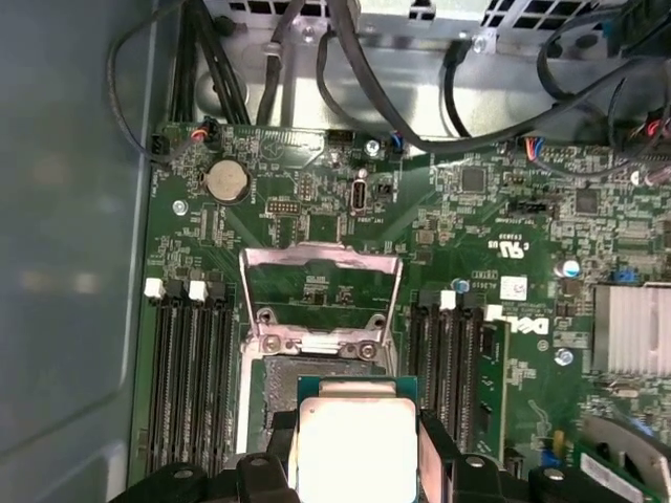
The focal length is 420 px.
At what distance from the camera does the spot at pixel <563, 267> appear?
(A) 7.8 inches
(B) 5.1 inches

A

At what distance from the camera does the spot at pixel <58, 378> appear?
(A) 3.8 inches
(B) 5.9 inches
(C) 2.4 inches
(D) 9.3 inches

B

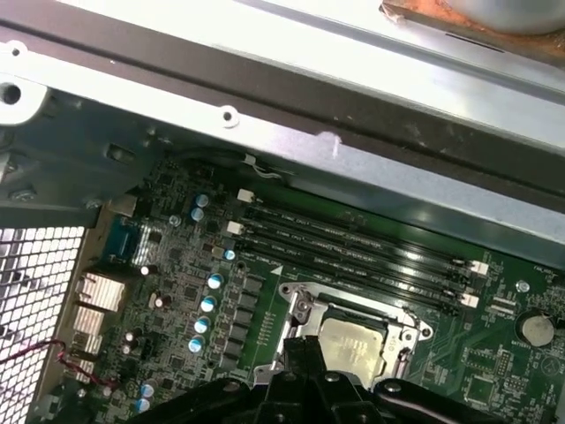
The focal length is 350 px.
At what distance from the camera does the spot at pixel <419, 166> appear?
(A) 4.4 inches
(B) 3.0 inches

B

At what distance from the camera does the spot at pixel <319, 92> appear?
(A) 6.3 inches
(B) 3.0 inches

B

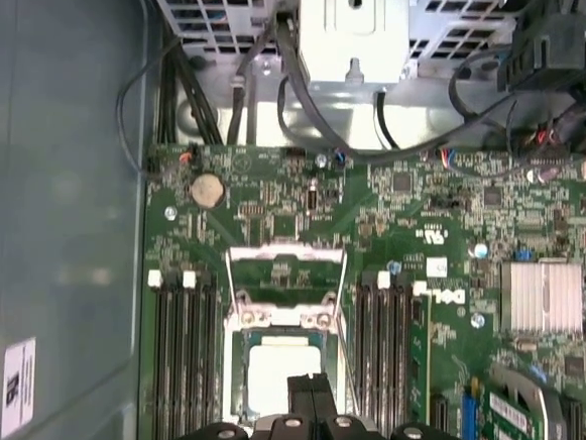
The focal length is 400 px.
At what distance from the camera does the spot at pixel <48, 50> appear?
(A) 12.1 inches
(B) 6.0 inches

B

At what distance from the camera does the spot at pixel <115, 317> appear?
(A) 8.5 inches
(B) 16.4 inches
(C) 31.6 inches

A

